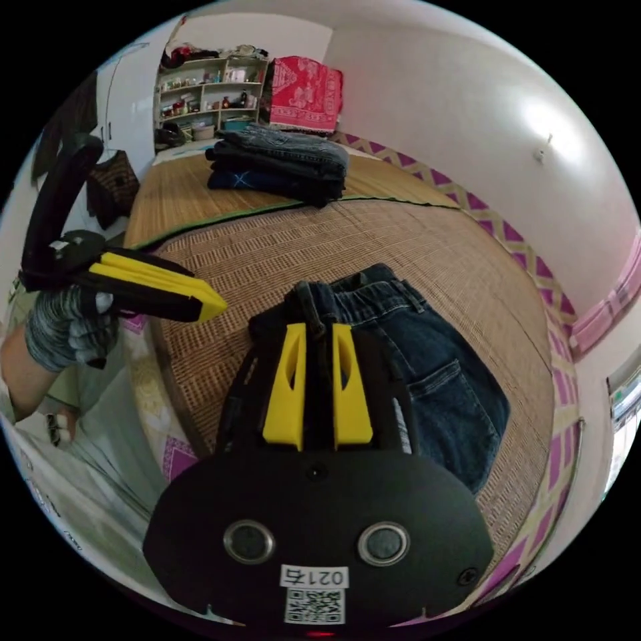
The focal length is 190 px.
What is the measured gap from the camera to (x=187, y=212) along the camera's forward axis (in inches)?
12.41

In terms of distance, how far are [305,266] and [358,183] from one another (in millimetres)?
622

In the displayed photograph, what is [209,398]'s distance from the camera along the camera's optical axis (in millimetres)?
168

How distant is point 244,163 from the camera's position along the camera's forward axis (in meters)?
0.359

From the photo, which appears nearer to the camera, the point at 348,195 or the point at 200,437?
the point at 200,437

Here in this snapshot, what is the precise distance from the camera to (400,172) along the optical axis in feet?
3.937

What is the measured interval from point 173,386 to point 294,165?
50.5 cm

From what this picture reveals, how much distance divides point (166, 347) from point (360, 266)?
1.089 feet

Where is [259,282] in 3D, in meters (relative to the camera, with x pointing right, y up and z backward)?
(-0.090, 0.062, -0.261)

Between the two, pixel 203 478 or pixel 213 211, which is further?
pixel 213 211

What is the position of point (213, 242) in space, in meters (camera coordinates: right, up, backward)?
(-0.195, 0.150, -0.289)

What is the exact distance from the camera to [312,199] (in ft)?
1.365

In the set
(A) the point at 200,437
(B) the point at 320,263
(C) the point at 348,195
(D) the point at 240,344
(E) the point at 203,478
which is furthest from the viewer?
(C) the point at 348,195

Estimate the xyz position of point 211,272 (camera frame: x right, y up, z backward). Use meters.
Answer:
(-0.168, 0.082, -0.253)

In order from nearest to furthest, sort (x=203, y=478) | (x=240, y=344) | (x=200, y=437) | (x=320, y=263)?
(x=203, y=478), (x=200, y=437), (x=240, y=344), (x=320, y=263)

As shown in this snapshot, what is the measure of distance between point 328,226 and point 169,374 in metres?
0.407

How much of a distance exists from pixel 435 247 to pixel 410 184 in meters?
0.887

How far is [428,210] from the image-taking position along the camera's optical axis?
71.6 cm

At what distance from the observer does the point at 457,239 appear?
62.7cm

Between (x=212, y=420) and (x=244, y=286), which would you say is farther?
(x=244, y=286)

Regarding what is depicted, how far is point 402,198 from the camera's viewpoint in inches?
26.63

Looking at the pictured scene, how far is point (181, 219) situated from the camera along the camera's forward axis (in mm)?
299

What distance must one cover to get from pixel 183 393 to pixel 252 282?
0.564ft
